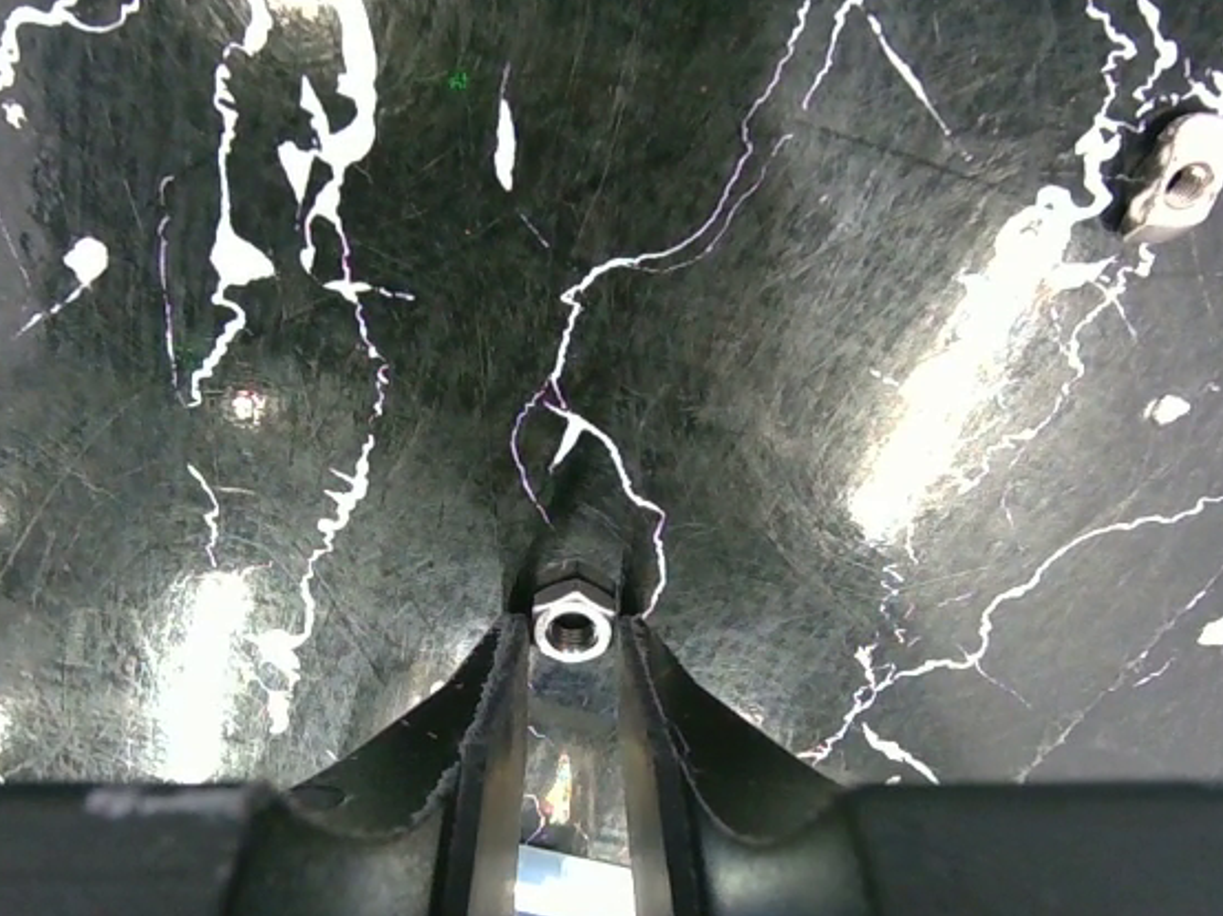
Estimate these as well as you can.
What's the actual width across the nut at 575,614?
1.3 cm
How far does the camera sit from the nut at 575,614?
14.7 cm
